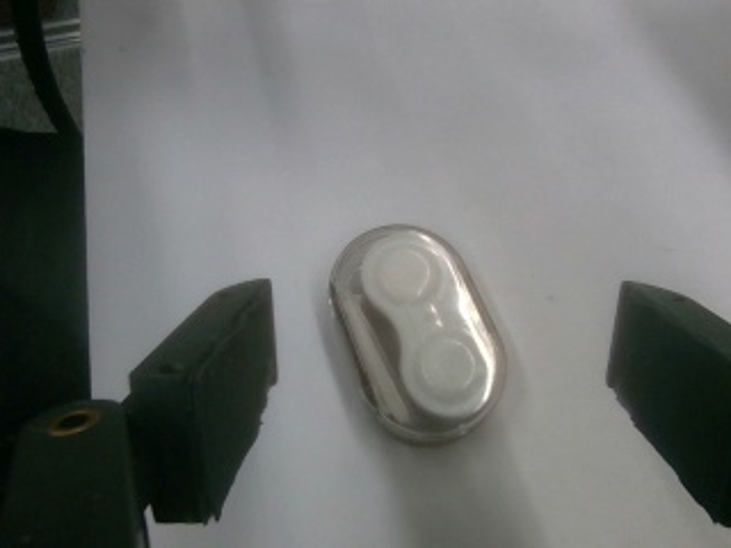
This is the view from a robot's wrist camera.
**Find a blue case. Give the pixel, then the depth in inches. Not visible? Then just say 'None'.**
None

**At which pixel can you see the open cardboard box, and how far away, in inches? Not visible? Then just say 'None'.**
None

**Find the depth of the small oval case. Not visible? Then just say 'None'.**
approximately 5.5 inches

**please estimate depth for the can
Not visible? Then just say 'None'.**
None

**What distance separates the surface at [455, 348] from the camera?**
approximately 5.3 inches

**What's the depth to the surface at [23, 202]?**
approximately 8.4 inches

